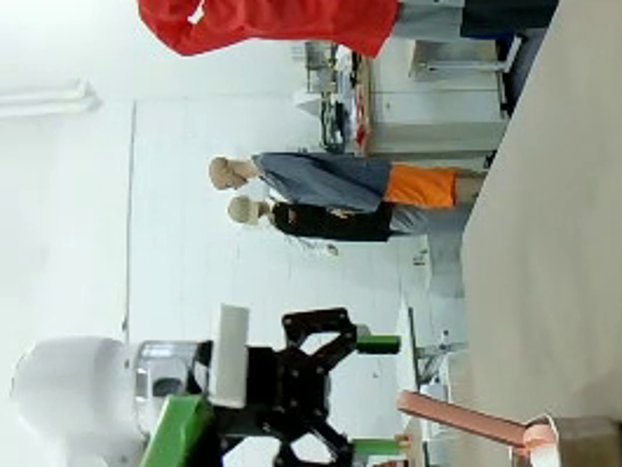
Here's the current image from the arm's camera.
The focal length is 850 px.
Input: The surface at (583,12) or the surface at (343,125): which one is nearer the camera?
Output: The surface at (583,12)
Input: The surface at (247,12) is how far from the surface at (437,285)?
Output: 345 cm
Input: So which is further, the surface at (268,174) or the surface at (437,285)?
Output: The surface at (437,285)
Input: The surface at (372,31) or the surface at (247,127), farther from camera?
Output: The surface at (247,127)
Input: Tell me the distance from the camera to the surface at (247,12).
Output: 245 cm
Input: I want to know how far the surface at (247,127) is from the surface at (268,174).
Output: 177 cm
